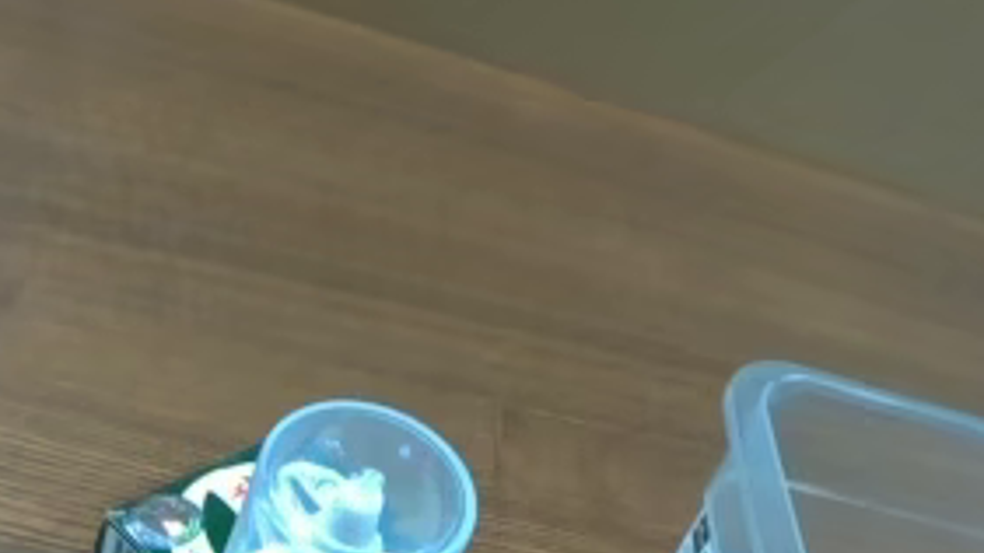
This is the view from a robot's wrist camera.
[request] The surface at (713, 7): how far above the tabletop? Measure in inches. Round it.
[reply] 3 in
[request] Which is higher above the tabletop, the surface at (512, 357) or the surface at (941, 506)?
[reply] The surface at (941, 506)
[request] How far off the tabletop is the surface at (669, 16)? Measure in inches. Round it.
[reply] 2 in
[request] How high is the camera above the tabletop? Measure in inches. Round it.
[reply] 10 in
